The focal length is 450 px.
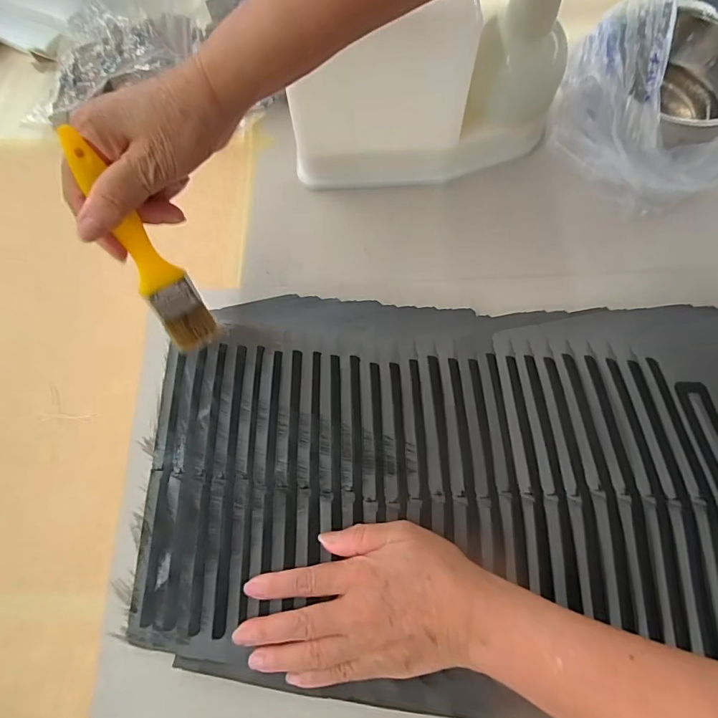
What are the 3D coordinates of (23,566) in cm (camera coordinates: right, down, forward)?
(-25.8, 15.9, 34.6)

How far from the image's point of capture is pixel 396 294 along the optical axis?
0.406 meters

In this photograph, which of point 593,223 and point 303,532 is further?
point 593,223

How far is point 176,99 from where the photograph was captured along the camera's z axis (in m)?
0.263

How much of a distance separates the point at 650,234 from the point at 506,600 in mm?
356

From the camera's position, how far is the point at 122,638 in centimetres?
32.7

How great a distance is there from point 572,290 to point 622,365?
0.256 ft

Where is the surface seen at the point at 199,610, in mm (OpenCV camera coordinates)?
(-117, 185, 331)

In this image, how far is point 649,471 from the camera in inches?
13.38

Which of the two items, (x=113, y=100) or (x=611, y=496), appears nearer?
(x=113, y=100)

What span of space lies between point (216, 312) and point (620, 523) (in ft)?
1.203

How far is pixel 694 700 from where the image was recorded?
0.205 meters

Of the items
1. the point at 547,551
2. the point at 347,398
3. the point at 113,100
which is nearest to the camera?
the point at 113,100

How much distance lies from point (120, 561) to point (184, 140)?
0.307 metres

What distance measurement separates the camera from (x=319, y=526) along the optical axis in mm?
341

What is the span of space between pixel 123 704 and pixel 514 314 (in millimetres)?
421

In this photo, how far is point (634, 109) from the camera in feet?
1.230

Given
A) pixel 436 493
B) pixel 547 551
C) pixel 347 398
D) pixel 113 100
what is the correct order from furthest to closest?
pixel 347 398, pixel 436 493, pixel 547 551, pixel 113 100

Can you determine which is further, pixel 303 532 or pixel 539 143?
pixel 539 143

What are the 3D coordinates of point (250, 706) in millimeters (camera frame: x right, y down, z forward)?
(-74, 237, 307)

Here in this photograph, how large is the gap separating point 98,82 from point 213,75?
11.61 inches

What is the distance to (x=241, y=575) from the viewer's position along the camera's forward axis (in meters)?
0.334

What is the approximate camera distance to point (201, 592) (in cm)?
33.2
